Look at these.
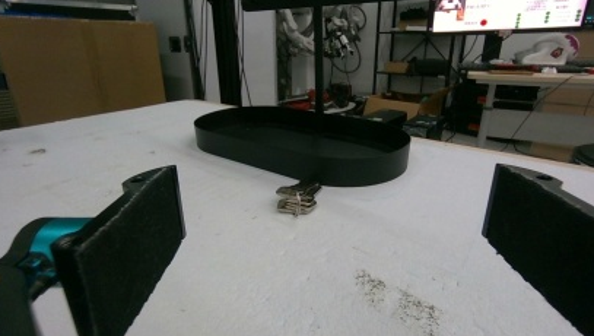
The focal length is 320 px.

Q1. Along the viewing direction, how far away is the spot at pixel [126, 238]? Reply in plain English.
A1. Maybe 0.06 meters.

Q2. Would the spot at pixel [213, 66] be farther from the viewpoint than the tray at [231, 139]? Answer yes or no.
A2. Yes.

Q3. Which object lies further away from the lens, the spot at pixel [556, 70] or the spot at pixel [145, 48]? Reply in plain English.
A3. the spot at pixel [145, 48]

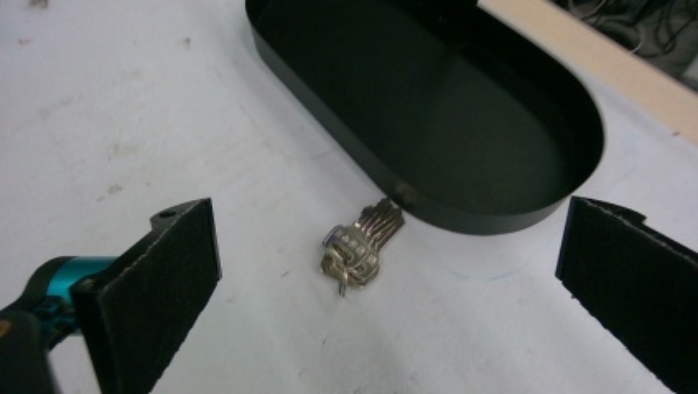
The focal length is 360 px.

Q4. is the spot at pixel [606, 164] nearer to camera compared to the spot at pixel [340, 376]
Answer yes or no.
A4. No.

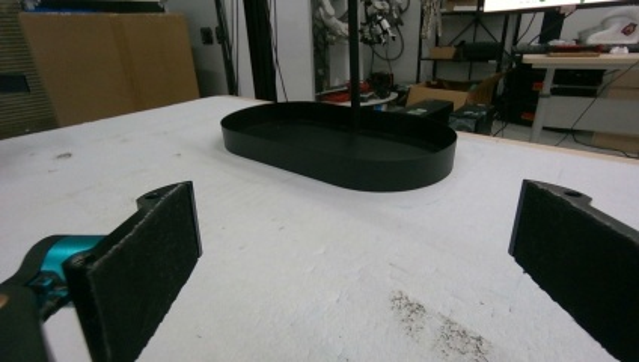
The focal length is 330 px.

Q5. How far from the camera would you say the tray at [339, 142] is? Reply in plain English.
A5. Depth: 0.41 meters.

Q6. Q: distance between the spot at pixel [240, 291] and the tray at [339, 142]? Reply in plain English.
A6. Around 0.26 meters.

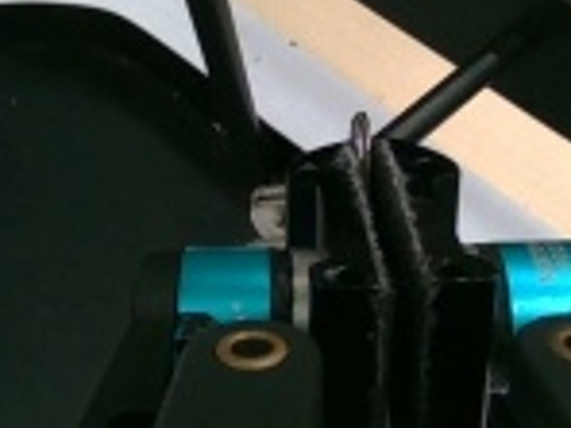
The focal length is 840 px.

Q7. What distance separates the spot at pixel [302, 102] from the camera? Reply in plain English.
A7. 0.35 meters or so.

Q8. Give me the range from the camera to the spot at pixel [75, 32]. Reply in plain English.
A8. It's about 0.36 meters away.

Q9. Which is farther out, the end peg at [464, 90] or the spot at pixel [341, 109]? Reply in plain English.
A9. The spot at pixel [341, 109] is deeper.

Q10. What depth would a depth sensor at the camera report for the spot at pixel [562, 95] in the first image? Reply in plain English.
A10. 1.45 meters, roughly.

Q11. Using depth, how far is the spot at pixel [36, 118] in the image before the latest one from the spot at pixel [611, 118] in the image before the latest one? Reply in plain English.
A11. About 2.96 meters, straight-line.

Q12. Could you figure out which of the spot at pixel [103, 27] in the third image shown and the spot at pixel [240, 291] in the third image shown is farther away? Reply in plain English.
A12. the spot at pixel [103, 27] in the third image shown

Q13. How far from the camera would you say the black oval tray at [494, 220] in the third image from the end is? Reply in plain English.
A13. 0.19 meters.

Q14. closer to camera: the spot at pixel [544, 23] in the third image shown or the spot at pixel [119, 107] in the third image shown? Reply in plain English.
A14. The spot at pixel [544, 23] in the third image shown.

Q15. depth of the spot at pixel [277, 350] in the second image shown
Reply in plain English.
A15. Around 0.18 meters.

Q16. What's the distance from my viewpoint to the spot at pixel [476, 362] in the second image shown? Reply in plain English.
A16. Close to 0.18 meters.

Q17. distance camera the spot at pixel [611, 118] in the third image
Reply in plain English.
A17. Estimated at 1.42 meters.

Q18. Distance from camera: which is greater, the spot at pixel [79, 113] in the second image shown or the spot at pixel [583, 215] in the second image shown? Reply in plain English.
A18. the spot at pixel [79, 113] in the second image shown

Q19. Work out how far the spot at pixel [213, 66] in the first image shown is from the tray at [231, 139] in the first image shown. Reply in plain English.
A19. I get 1.49 meters.

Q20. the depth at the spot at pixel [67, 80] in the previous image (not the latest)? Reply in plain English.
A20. About 1.64 meters.

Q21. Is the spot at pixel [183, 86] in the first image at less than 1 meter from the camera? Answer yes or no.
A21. No.

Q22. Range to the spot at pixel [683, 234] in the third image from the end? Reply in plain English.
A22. 0.22 meters from the camera.

